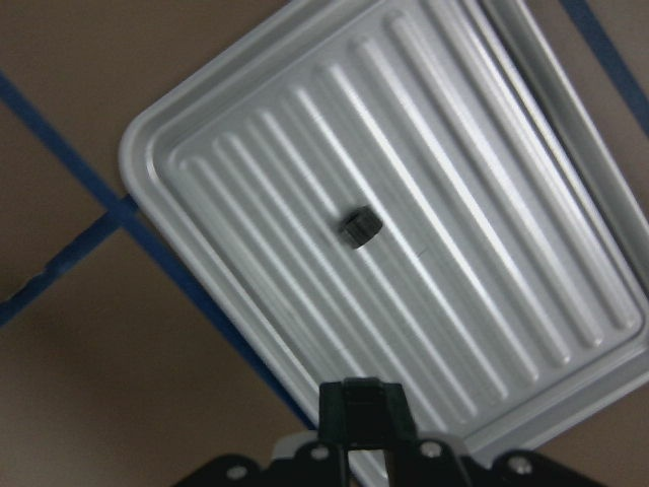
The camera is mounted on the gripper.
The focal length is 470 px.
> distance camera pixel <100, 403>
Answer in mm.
Roughly 258 millimetres.
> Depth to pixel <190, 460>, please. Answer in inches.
10.5 inches.
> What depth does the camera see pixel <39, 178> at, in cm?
About 23.3 centimetres.
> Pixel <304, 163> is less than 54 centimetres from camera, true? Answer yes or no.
yes
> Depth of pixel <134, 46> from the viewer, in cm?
Looks like 22.2 centimetres.
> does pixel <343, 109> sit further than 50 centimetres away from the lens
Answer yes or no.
no
